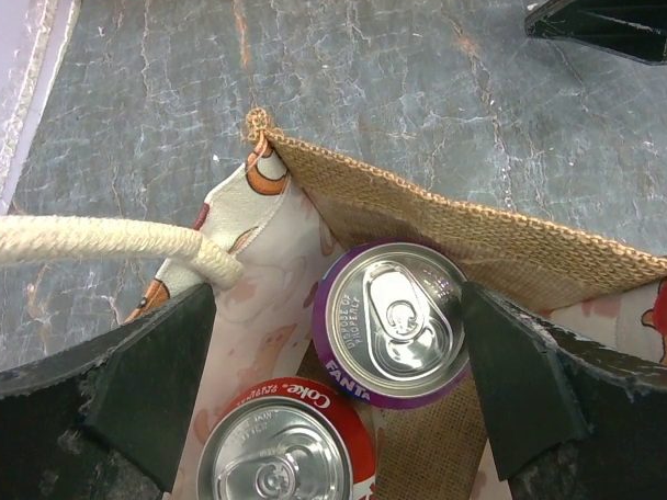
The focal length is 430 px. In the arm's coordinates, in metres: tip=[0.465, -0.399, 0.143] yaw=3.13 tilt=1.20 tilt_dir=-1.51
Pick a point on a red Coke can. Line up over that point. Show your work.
Red Coke can: at (282, 451)
Going straight down, the gripper lands at: (338, 293)
Error right in the image ≈ -0.019 m
Error up in the image ≈ -0.052 m
Image right, in the arm's axes = (cos(yaw), sin(yaw)) = (cos(3.13), sin(3.13)) = (-1.000, 0.012)
Image up, in the arm's axes = (-sin(yaw), cos(yaw)) = (-0.012, -1.000)
Move = error right × image right + error up × image up = -0.019 × (-1.000, 0.012) + (-0.052) × (-0.012, -1.000) = (0.020, 0.052) m
Target = tip + move = (0.465, -0.399) + (0.020, 0.052) = (0.485, -0.347) m
Distance to move = √(0.020² + 0.052²) = 0.056 m
Lined up before the move (within 0.02 m)? 0.056 ≥ 0.02, so no
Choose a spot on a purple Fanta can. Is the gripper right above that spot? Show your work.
Purple Fanta can: at (396, 322)
Going straight down, the gripper lands at: (338, 293)
Error right in the image ≈ 0.021 m
Error up in the image ≈ -0.011 m
Image right, in the arm's axes = (cos(yaw), sin(yaw)) = (cos(3.13), sin(3.13)) = (-1.000, 0.012)
Image up, in the arm's axes = (-sin(yaw), cos(yaw)) = (-0.012, -1.000)
Move = error right × image right + error up × image up = 0.021 × (-1.000, 0.012) + (-0.011) × (-0.012, -1.000) = (-0.021, 0.011) m
Target = tip + move = (0.465, -0.399) + (-0.021, 0.011) = (0.444, -0.388) m
Distance to move = √((-0.021)² + 0.011²) = 0.024 m
Lined up (within 0.02 m)? 0.024 ≥ 0.02, so no
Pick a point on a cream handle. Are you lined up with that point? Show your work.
Cream handle: at (106, 242)
Going straight down, the gripper lands at: (338, 293)
Error right in the image ≈ -0.041 m
Error up in the image ≈ 0.002 m
Image right, in the arm's axes = (cos(yaw), sin(yaw)) = (cos(3.13), sin(3.13)) = (-1.000, 0.012)
Image up, in the arm's axes = (-sin(yaw), cos(yaw)) = (-0.012, -1.000)
Move = error right × image right + error up × image up = -0.041 × (-1.000, 0.012) + 0.002 × (-0.012, -1.000) = (0.041, -0.002) m
Target = tip + move = (0.465, -0.399) + (0.041, -0.002) = (0.506, -0.401) m
Distance to move = √(0.041² + (-0.002)²) = 0.041 m
Lined up (within 0.02 m)? 0.041 ≥ 0.02, so no
